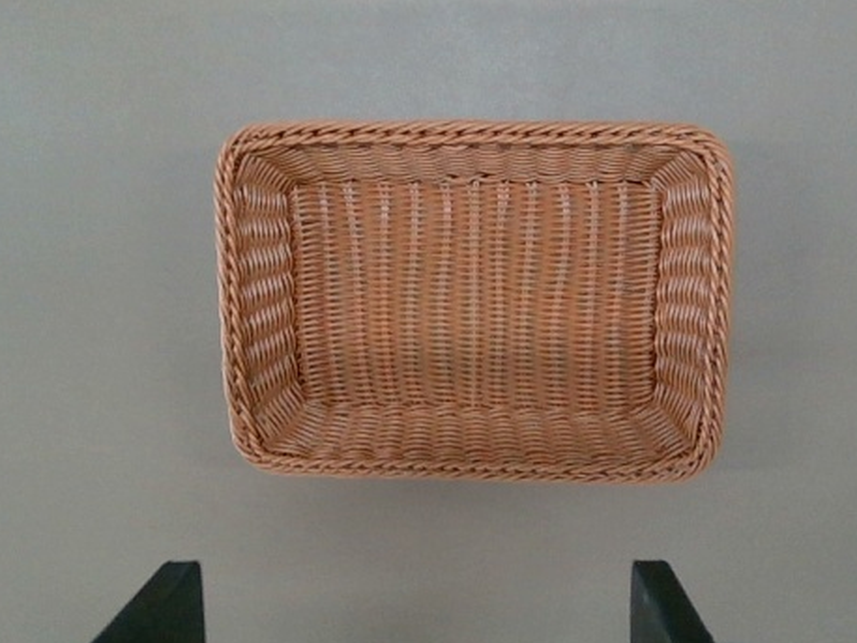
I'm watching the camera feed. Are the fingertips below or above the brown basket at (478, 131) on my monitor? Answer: The fingertips appear below the brown basket at (478, 131) in the shot.
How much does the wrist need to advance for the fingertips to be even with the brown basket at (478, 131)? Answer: 32.4 cm.
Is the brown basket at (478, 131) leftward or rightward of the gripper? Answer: Easy: right.
